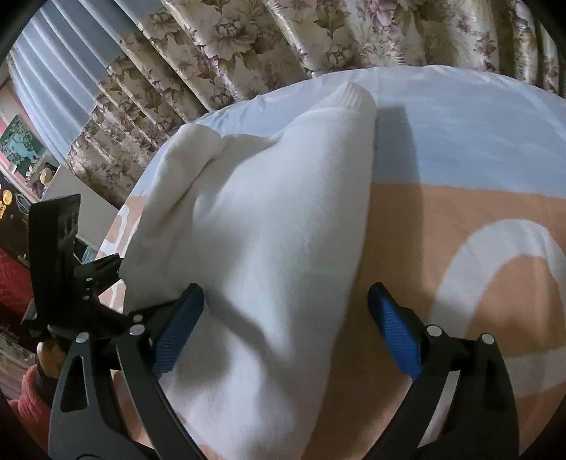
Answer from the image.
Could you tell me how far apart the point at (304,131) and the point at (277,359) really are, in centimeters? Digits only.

15

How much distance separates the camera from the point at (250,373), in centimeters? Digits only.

9

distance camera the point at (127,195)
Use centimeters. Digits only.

133

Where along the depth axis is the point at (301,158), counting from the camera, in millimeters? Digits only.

133

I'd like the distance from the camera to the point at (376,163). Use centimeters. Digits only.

16

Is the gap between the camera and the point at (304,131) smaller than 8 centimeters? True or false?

false

